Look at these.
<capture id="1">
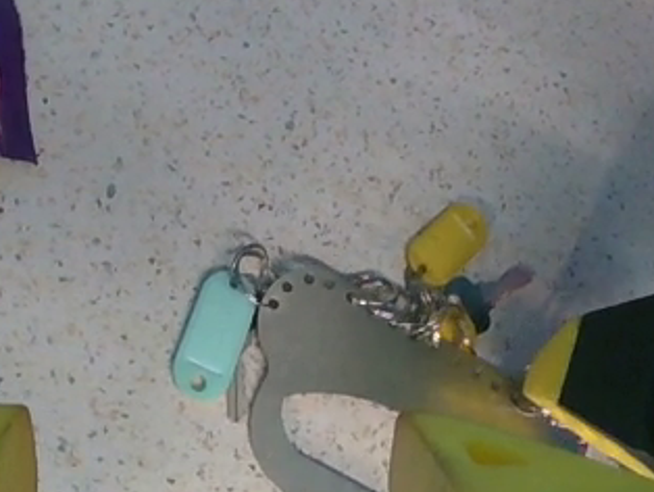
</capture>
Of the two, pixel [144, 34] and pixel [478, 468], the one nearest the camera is pixel [478, 468].
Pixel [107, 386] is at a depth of 275 mm.
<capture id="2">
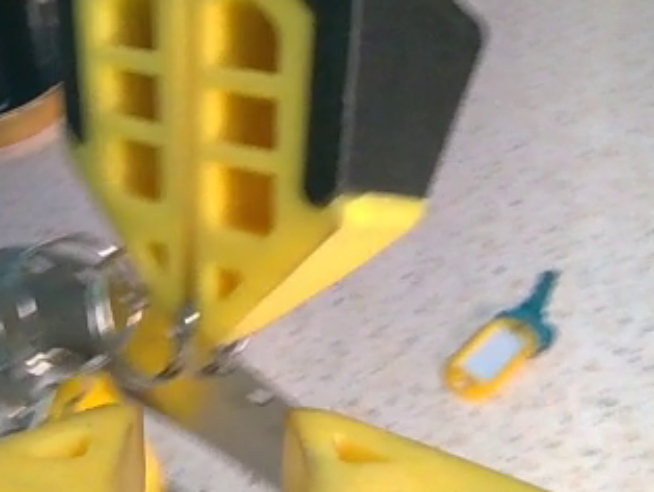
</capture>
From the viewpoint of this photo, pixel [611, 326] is 389 mm away.
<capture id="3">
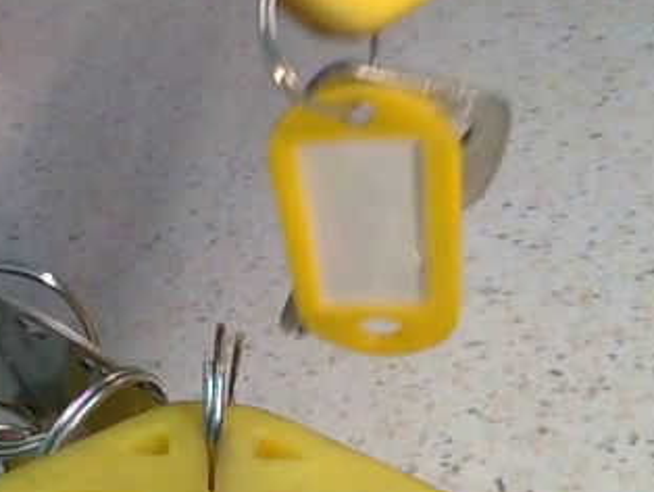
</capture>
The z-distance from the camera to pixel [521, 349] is 314 mm.
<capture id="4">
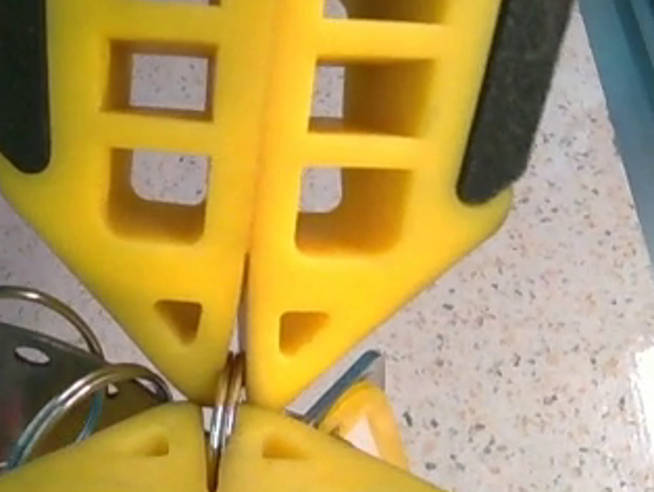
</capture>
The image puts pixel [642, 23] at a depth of 412 mm.
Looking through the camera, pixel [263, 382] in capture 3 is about 313 mm away.
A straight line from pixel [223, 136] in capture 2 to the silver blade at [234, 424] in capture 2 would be 52 mm long.
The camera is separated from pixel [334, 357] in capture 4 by 88 mm.
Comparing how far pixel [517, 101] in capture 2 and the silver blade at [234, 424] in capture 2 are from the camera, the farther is pixel [517, 101] in capture 2.
